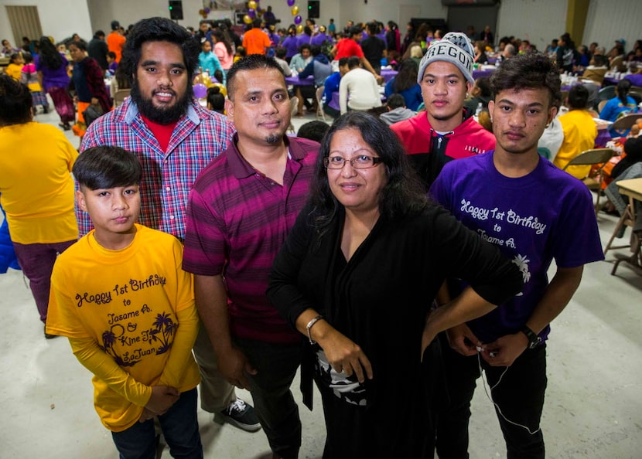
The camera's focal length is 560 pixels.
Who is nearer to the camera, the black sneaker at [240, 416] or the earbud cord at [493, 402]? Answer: The earbud cord.
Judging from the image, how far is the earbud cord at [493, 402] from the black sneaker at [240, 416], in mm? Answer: Roughly 1119 mm.
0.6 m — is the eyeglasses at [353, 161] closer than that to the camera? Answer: No.
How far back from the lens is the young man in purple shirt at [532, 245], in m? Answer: Roughly 1.639 m.
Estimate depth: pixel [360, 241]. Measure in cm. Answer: Roughly 150.7 cm.
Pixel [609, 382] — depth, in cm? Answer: Roughly 266.4 cm.
